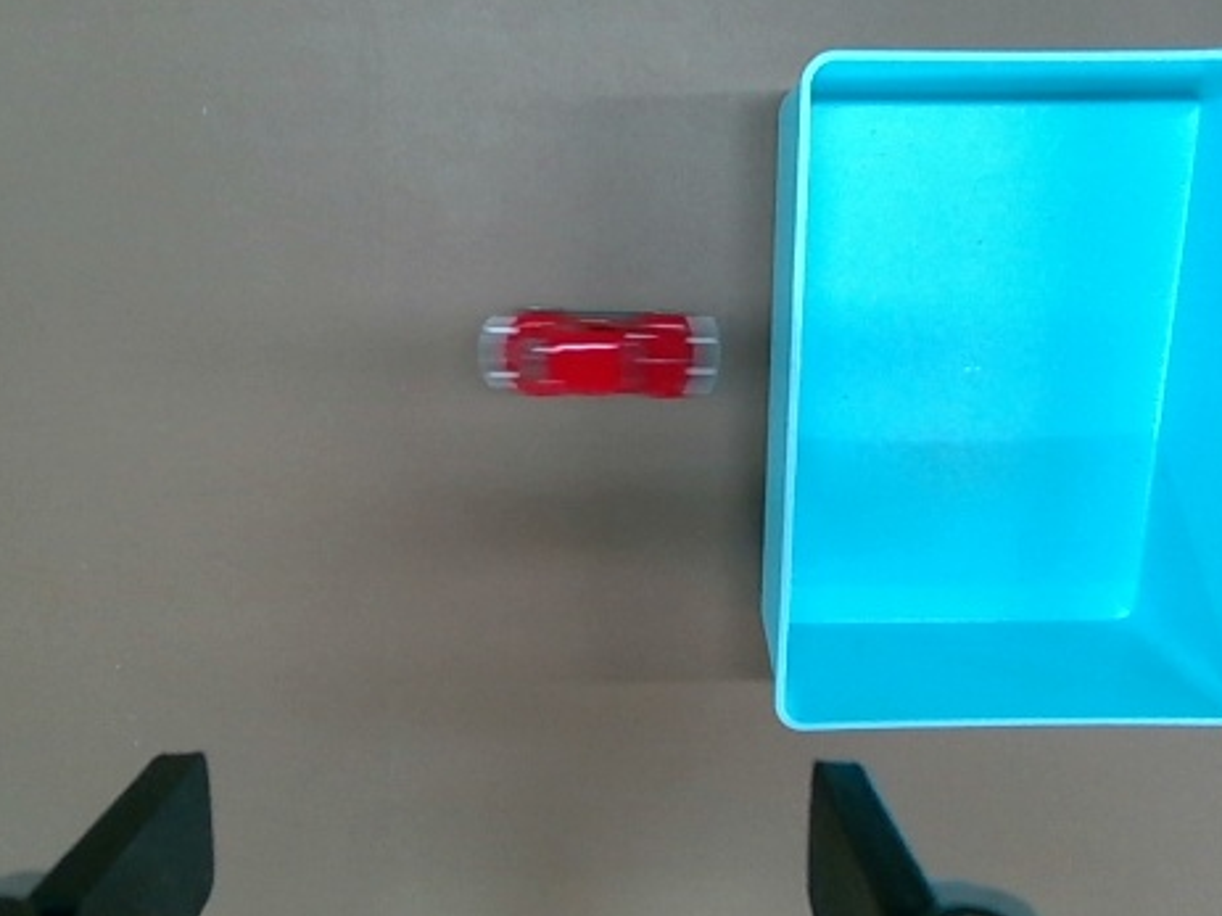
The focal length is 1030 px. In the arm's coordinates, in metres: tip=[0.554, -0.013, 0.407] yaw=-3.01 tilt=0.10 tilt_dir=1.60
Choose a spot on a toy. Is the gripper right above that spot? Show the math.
Toy: pixel (597, 352)
Going straight down, the gripper lands at: (566, 378)
Gap right in the picture ≈ 0.017 m
Gap up in the picture ≈ 0.014 m
Picture right, in the arm's axes = (cos(yaw), sin(yaw)) = (cos(-3.01), sin(-3.01)) = (-0.991, -0.131)
Picture up, in the arm's axes = (-sin(yaw), cos(yaw)) = (0.131, -0.991)
Move = gap right × picture right + gap up × picture up = 0.017 × (-0.991, -0.131) + 0.014 × (0.131, -0.991) = (-0.015, -0.016) m
Target = tip + move = (0.554, -0.013) + (-0.015, -0.016) = (0.539, -0.029) m
Length of the move = √((-0.015)² + (-0.016)²) = 0.022 m
Lined up (within 0.02 m)? 0.022 ≥ 0.02, so no
